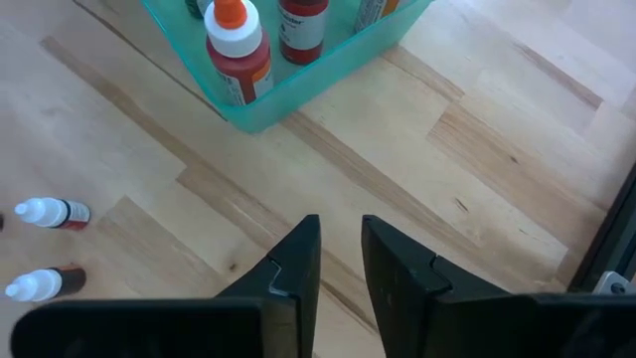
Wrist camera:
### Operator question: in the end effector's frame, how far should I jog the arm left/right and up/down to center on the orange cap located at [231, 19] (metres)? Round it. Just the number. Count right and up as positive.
-0.05, 0.07

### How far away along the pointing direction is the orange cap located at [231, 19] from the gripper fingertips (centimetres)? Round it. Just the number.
7

